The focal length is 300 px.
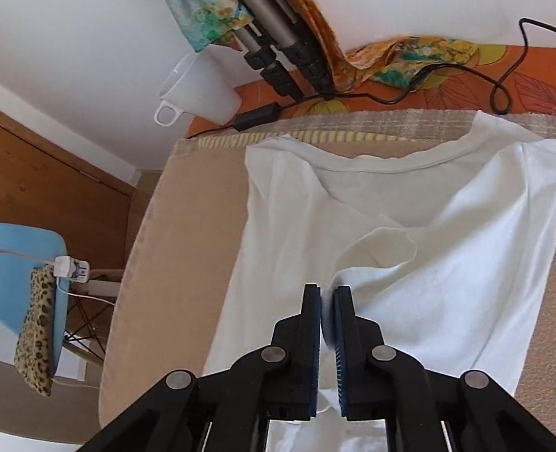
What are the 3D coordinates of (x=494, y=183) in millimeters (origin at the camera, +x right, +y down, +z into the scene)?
(117, -23, 132)

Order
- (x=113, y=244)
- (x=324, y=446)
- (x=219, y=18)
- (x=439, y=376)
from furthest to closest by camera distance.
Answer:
(x=113, y=244)
(x=219, y=18)
(x=324, y=446)
(x=439, y=376)

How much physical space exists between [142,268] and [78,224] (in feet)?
4.19

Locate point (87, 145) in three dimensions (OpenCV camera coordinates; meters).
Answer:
(-1.060, -0.423, 1.379)

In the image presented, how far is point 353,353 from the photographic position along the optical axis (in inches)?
3.05

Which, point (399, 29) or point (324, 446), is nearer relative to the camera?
point (324, 446)

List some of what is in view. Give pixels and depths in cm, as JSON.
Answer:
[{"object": "sleeve", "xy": [383, 246], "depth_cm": 16.0}]

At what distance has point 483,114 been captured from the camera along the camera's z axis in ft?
0.48

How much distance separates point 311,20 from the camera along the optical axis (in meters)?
0.20

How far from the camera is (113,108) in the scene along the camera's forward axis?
702 millimetres

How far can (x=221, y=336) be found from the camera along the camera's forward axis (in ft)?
0.76

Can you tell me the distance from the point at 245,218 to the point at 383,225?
0.14 meters

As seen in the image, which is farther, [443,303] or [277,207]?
[277,207]

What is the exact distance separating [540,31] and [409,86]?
0.431 ft

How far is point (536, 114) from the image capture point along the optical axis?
13.9cm

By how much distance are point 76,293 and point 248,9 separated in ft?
2.65

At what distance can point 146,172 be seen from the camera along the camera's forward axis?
156.3 cm

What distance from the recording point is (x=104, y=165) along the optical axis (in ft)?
4.86
